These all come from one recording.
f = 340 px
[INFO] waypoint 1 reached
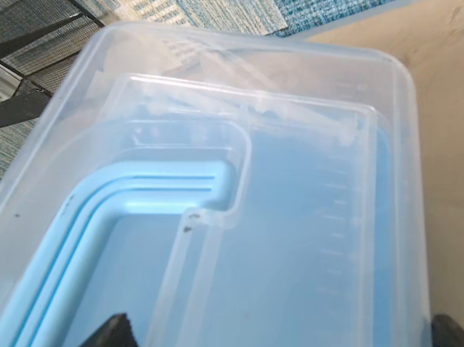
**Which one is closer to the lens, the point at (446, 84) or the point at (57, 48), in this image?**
The point at (446, 84)

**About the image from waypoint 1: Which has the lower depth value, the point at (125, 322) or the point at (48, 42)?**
The point at (125, 322)

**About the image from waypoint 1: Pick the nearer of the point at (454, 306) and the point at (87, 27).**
The point at (454, 306)

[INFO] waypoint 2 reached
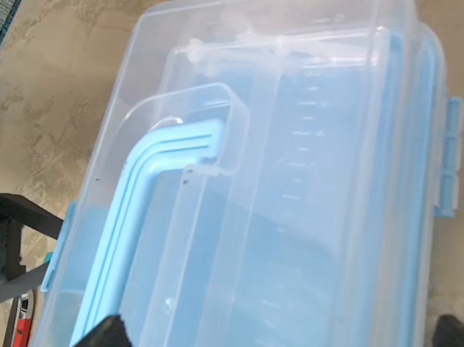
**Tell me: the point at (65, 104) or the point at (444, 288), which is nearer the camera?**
The point at (444, 288)

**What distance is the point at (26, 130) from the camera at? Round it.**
Approx. 50 cm

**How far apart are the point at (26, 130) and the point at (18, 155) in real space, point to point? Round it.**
Approx. 3 cm

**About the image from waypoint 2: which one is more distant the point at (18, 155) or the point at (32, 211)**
The point at (18, 155)

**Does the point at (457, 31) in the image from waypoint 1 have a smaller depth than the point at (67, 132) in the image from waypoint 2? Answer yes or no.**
Yes

